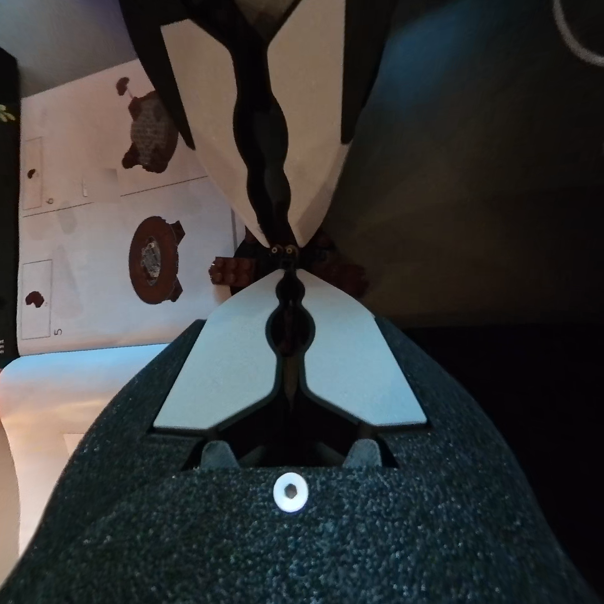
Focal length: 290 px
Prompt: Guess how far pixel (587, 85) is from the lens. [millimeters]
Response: approximately 138mm

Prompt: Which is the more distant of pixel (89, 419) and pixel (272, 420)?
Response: pixel (89, 419)

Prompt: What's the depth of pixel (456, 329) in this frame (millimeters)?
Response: approximately 144mm

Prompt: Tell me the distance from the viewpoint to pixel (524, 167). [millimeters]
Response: approximately 142mm

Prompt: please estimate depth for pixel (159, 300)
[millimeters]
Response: approximately 178mm

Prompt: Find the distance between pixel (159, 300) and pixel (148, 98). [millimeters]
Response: approximately 139mm

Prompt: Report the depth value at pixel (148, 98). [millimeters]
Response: approximately 187mm

